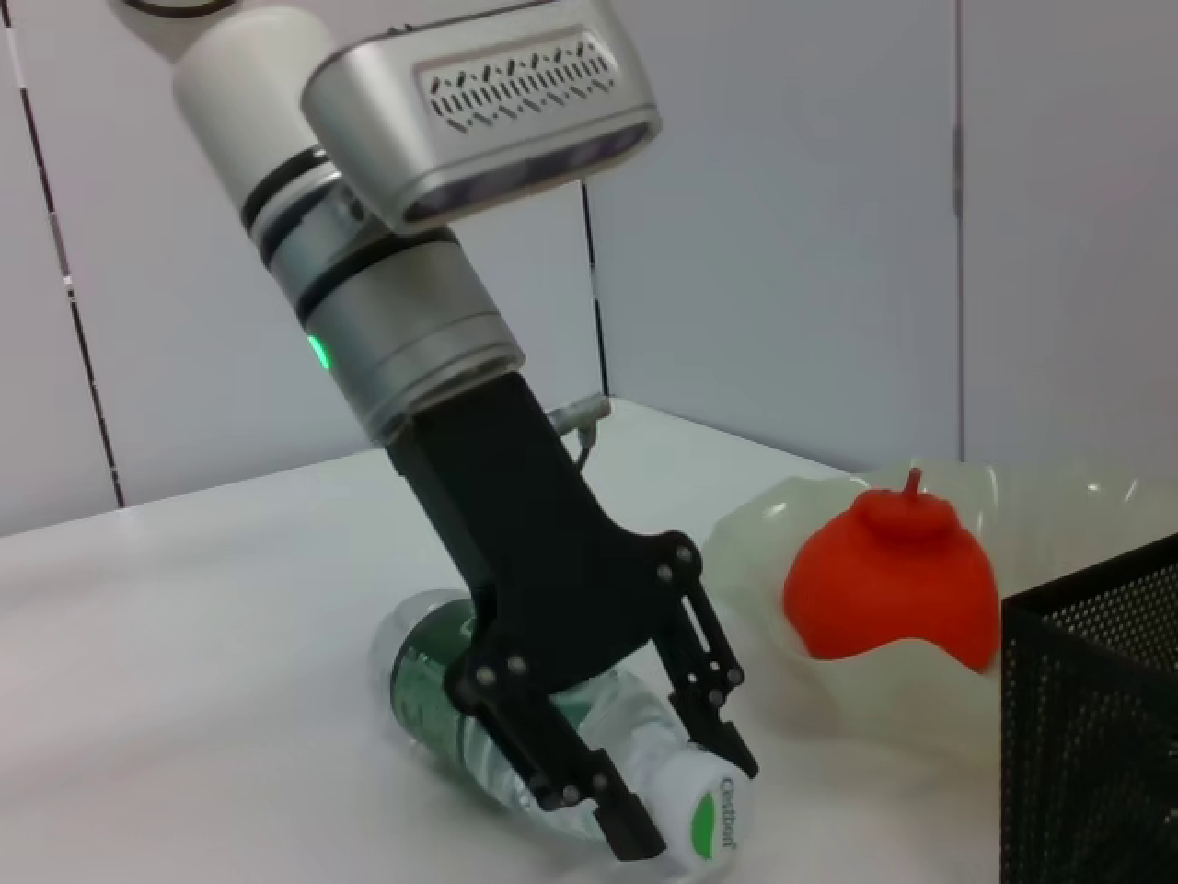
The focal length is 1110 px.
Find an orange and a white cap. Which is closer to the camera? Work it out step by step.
Orange: at (893, 590), depth ≈ 43.7 cm
White cap: at (709, 822), depth ≈ 31.5 cm
Depths: 31.5 < 43.7
Closer to the camera: white cap
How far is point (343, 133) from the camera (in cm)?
24.7
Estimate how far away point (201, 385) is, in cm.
84.9
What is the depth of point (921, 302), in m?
0.640
